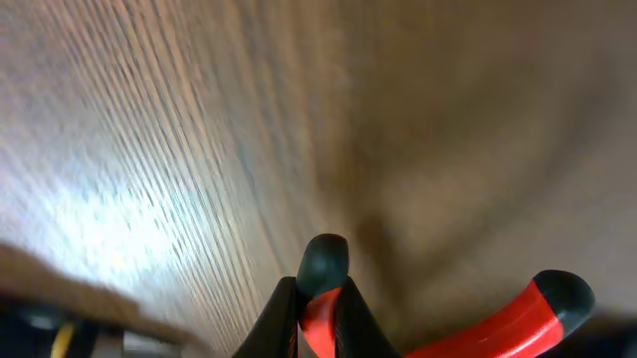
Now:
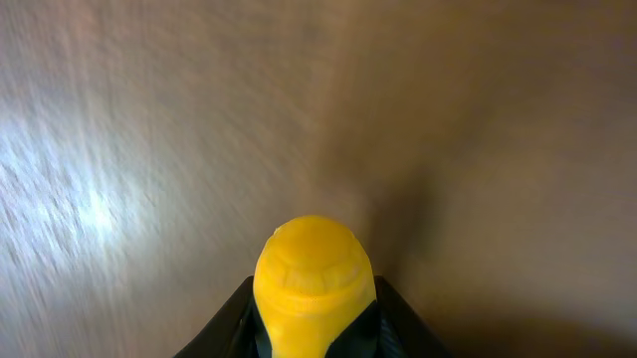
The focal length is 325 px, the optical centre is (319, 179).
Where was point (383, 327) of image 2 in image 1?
on the gripper
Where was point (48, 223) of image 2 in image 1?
out of view
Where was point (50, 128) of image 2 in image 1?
out of view
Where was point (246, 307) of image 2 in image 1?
on the gripper
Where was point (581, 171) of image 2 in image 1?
[320, 201]
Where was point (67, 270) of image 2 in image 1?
out of view
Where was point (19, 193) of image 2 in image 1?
out of view
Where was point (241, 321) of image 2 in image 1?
on the gripper
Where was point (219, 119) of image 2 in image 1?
out of view
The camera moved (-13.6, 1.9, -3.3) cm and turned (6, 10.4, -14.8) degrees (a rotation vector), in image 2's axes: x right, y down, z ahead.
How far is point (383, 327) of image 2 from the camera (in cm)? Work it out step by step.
In image 1: it moves with the camera, so can't triangulate
Depth ≈ 7.4 cm
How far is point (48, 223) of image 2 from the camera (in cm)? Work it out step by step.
In image 1: out of view, so can't triangulate
Depth ≈ 11.6 cm
